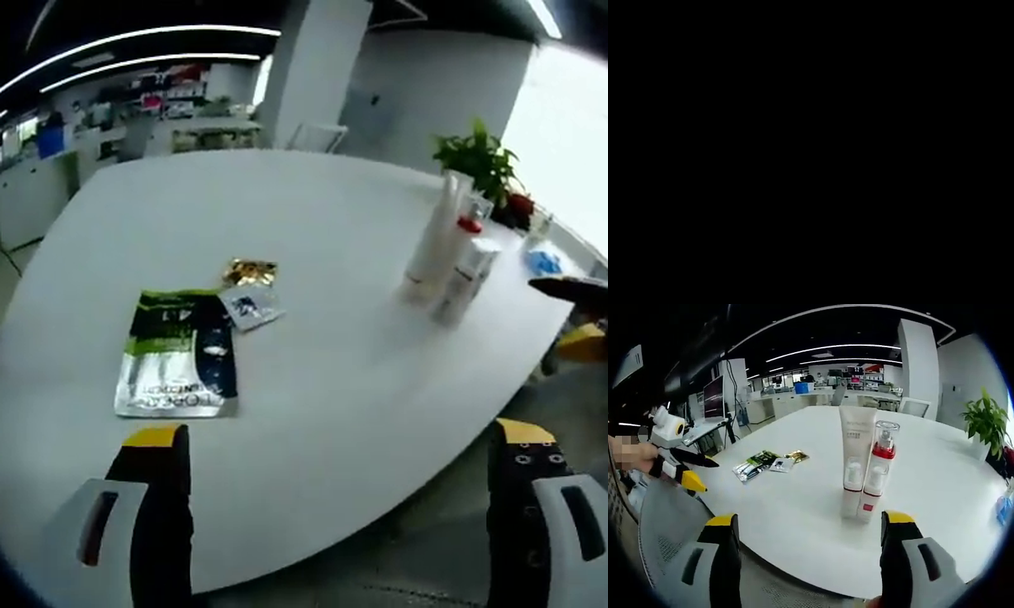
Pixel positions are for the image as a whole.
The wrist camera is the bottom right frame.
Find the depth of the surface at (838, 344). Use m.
Approximately 3.256 meters.
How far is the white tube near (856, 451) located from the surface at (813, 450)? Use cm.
Approximately 25.9 centimeters.
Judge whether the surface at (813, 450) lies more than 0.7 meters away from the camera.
No.
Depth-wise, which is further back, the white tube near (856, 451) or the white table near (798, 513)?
The white table.
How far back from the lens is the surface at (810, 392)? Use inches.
Approximately 106.1 inches.
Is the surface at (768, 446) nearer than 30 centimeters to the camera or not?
No.
